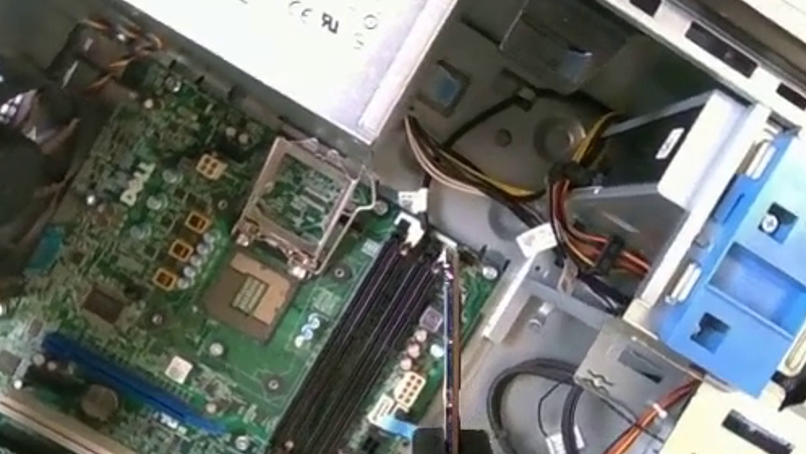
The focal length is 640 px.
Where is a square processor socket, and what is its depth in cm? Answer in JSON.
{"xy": [248, 299], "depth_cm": 36.3}
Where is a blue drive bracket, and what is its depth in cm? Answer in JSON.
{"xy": [771, 250], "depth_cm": 21.6}
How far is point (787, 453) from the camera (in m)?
0.233
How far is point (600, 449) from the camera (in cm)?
39.9
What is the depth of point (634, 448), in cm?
39.9
